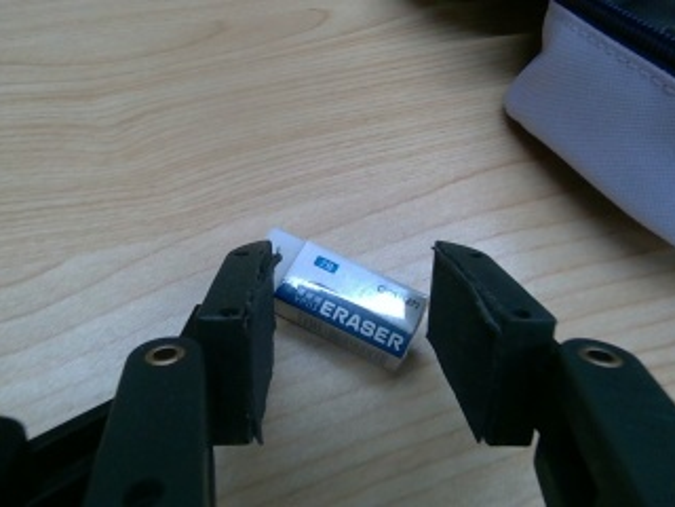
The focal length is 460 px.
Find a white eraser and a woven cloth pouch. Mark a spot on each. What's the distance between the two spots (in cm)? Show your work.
White eraser: pixel (346, 305), depth ≈ 10.6 cm
Woven cloth pouch: pixel (640, 136), depth ≈ 11.5 cm
Offset in the image plane ≈ 8.6 cm
Depth offset = 11.5 − 10.6 = 0.9 cm
Straight-line distance = √(offset in the image plane² + depth offset²) = √(8.6² + 0.9²) = 8.6 cm
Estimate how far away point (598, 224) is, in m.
0.14
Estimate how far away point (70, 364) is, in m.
0.11
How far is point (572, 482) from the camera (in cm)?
6.2
